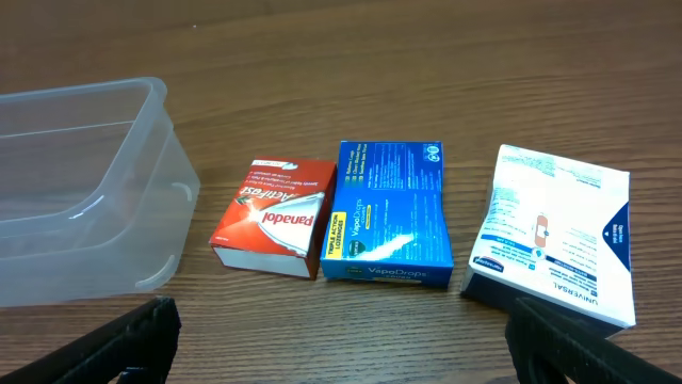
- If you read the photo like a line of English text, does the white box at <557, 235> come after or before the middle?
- after
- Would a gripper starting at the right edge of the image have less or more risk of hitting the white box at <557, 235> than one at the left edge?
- more
